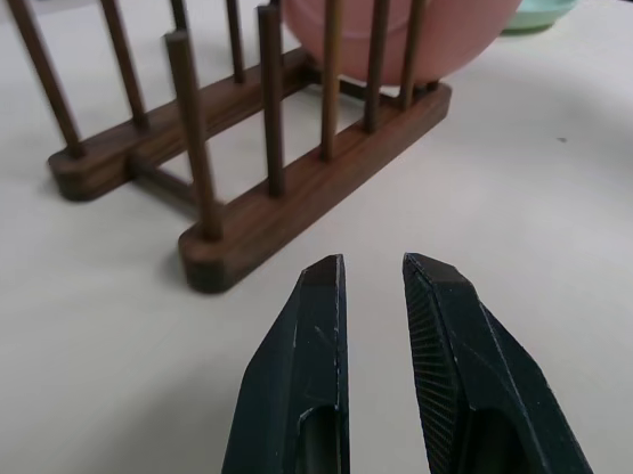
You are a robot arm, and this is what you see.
Q1. The rack at (253, 205): more than 8.6 centimeters from the lens or not?
A1. Yes

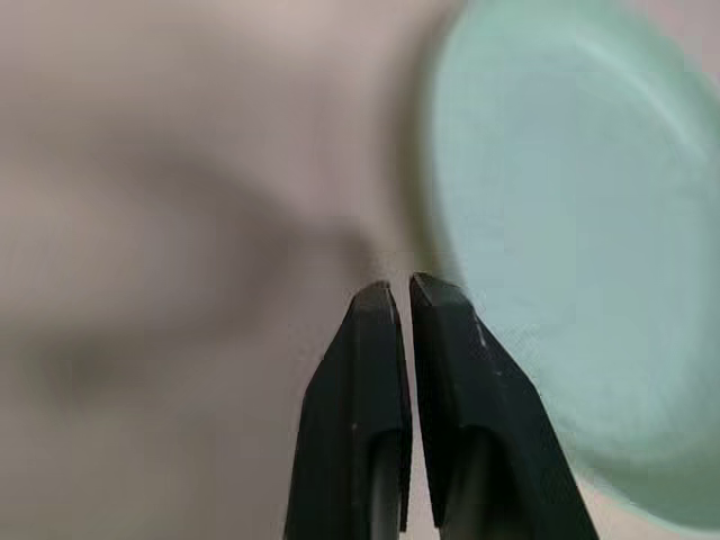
Q2. The spot at (378, 263): more than 20 centimeters from the lens or not?
A2. No

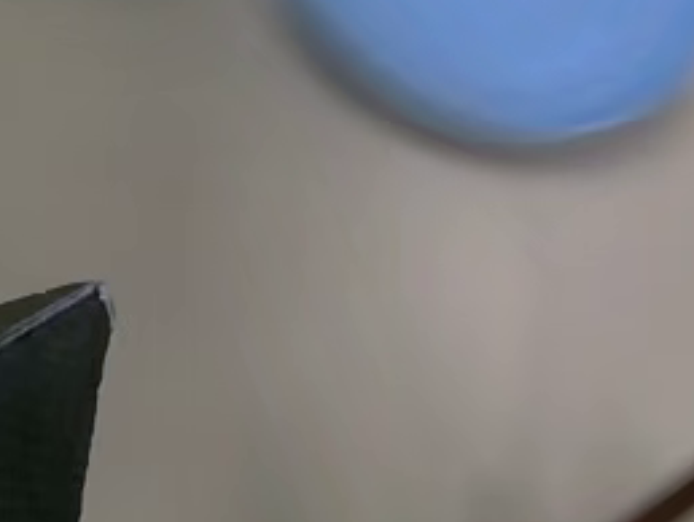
Q3. The spot at (310, 127): more than 60 centimeters from the lens or not?
A3. No

